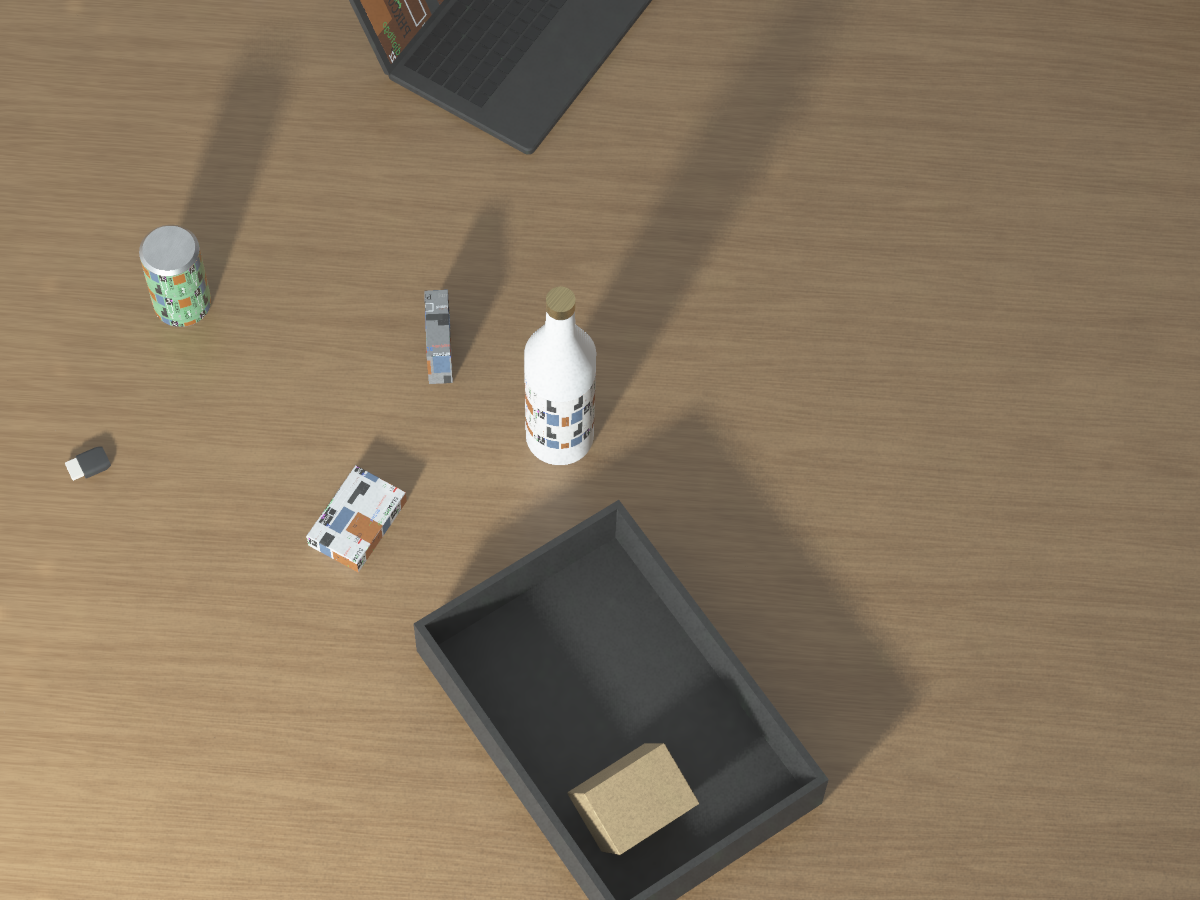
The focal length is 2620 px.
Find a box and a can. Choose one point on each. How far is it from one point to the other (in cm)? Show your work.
Box: pixel (633, 798), depth ≈ 264.7 cm
Can: pixel (175, 275), depth ≈ 287.9 cm
Difference in the image plane ≈ 73.8 cm
Depth difference = 287.9 - 264.7 = 23.2 cm
Distance = √(difference in the image plane² + depth difference²) = √(73.8² + 23.2²) = 77.4 cm
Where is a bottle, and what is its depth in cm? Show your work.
Location: (560, 384)
Opposite edges: (525, 376), (595, 376)
Size in the image = 595 - 525 = 70 px
Real size ≈ 7.4 cm
Depth = focal length × real size / size in the image = 2620 × 7.4 / 70 = 277.0 cm
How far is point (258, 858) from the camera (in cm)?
270.3
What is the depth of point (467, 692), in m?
2.709
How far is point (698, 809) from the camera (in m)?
2.732
